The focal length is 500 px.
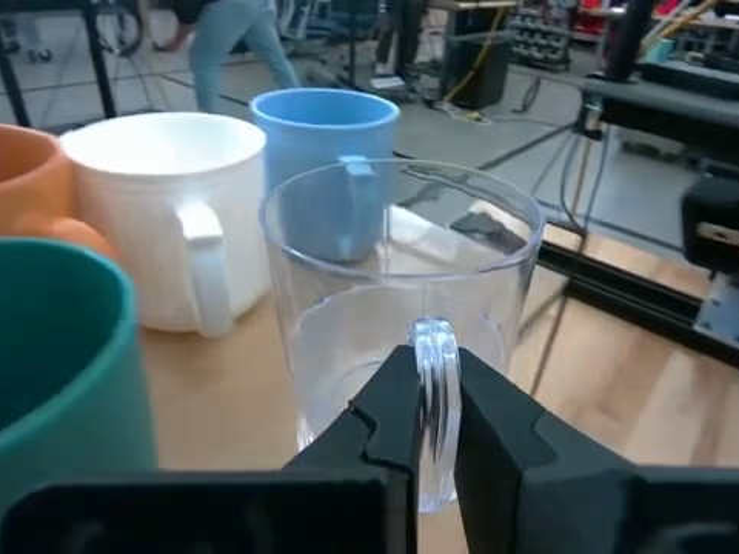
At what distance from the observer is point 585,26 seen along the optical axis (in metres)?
4.657

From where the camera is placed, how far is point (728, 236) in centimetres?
29.1

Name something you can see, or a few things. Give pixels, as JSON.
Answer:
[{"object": "small clear glass cup", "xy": [404, 314]}]

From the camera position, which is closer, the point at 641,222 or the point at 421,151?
the point at 641,222

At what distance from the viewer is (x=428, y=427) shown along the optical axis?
3.65 inches

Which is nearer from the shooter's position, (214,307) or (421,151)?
(214,307)

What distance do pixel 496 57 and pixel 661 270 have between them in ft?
13.868

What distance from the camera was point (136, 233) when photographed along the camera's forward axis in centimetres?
21.0

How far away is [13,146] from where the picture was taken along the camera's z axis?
8.36 inches

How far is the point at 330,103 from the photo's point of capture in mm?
326

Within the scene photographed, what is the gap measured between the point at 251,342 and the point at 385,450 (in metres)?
0.203

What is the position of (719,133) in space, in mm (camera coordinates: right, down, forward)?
(560, -230, 775)

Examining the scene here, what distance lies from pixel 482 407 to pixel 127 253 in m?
0.191

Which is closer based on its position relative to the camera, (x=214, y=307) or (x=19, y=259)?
(x=19, y=259)

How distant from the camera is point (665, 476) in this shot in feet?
0.113

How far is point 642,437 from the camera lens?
0.396 metres

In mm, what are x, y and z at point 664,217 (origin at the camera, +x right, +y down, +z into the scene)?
(1740, -350, 2877)
